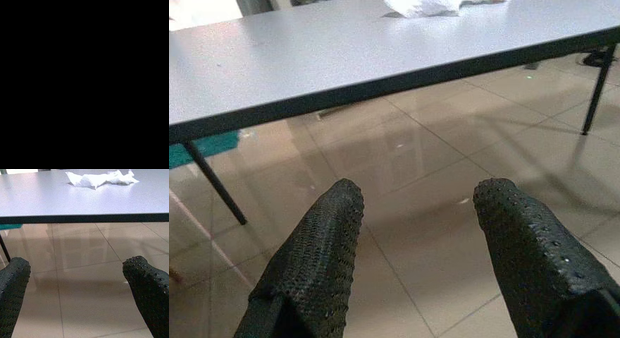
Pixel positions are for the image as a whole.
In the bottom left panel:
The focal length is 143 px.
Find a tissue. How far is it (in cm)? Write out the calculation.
Location: (99, 178)
Edges: (70, 181), (134, 178)
Size in pixels = sqrt((134 - 70)^2 + (181 - 178)^2) = 64 px
Real size ≈ 19.7 cm
Depth = focal length * real size / size in pixels = 143 * 19.7 / 64 = 44.0 cm
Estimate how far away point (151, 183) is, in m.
0.397
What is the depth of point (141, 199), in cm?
31.2
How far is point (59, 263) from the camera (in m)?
1.133
